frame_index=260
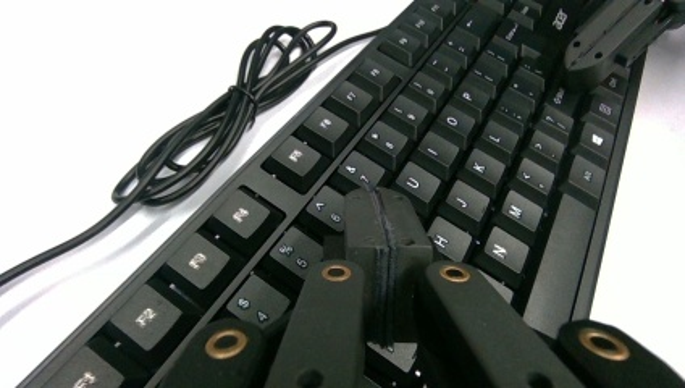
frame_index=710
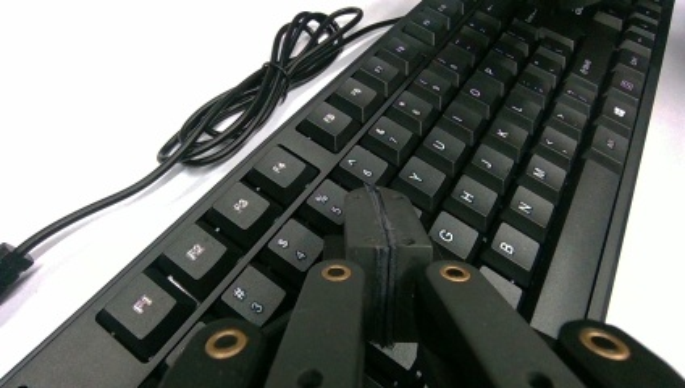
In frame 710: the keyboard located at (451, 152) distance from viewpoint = 0.13 m
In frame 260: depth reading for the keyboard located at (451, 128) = 0.15 m
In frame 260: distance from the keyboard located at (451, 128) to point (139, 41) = 0.16 m
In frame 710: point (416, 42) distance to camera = 0.17 m
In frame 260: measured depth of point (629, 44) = 0.16 m
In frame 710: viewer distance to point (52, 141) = 0.14 m
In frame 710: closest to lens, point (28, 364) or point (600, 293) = point (28, 364)
